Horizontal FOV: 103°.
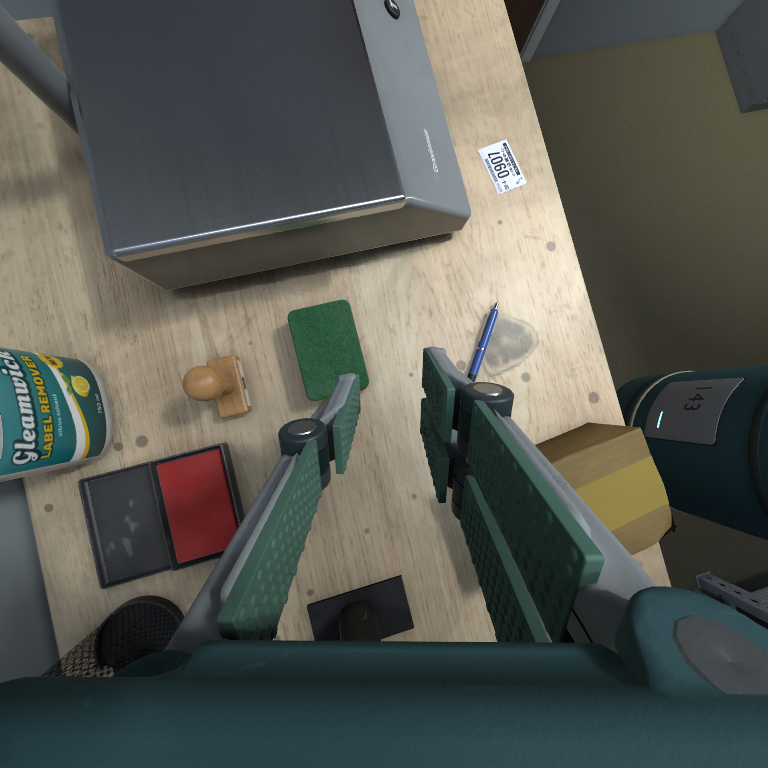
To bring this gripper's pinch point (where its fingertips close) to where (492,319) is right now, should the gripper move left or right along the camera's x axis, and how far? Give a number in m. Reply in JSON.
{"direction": "right", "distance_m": 0.120}

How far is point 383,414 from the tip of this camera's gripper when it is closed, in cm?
16.2

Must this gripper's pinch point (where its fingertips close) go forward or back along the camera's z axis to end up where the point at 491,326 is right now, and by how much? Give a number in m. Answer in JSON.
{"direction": "forward", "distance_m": 0.167}

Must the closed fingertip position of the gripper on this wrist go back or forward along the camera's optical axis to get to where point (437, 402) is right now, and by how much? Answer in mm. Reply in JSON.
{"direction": "back", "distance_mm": 35}

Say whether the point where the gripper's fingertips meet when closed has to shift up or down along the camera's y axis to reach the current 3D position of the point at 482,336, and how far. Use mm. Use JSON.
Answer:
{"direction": "up", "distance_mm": 68}

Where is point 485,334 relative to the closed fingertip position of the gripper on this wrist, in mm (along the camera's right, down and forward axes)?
(111, -70, 166)

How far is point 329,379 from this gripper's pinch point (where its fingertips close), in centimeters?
14.0

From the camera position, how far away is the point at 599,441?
287 mm

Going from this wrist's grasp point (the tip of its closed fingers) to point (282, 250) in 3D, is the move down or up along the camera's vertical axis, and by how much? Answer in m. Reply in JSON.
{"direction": "up", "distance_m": 0.142}

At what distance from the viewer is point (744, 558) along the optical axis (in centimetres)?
133.0

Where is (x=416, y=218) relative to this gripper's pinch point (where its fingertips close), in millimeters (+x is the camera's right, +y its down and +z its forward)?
(27, -175, 117)

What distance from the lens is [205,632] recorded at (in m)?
0.061

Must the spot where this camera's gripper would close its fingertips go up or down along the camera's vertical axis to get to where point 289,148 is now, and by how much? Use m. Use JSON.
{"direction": "up", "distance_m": 0.200}

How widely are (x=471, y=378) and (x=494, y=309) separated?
0.085 m

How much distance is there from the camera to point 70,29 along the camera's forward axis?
0.749 feet

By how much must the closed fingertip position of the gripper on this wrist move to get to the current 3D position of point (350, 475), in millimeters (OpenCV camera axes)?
(-41, 86, 153)

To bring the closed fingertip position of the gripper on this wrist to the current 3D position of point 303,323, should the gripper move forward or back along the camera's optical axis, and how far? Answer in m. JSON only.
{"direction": "forward", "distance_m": 0.127}

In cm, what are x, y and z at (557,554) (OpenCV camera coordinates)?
(3.4, 3.4, 5.9)
